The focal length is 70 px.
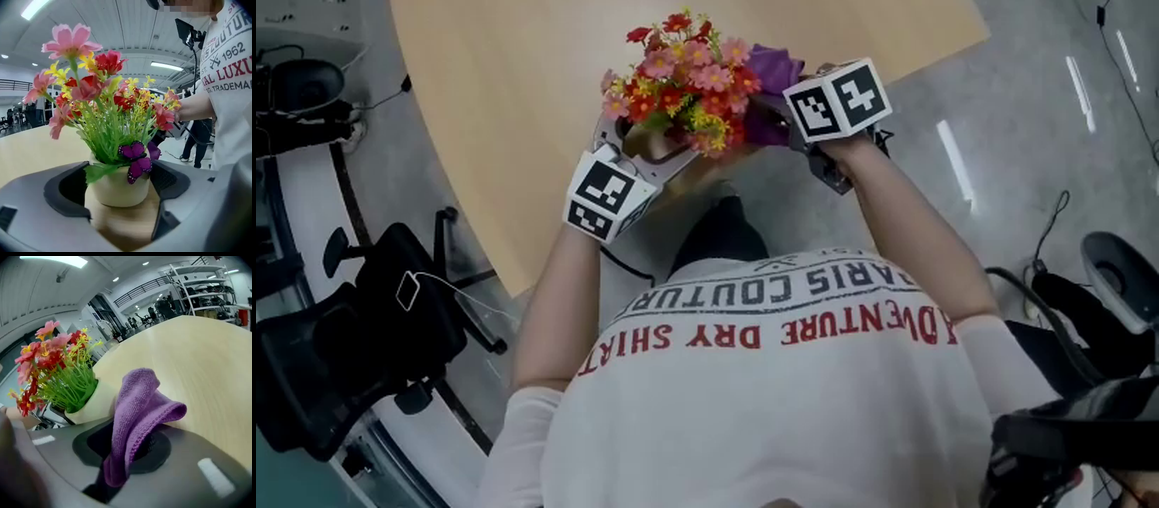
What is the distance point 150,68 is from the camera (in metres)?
2.928

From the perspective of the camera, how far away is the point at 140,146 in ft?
0.334

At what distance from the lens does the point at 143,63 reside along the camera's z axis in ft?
8.338

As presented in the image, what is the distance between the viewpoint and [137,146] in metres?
0.101

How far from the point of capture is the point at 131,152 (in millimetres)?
98

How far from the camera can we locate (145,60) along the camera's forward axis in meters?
2.360
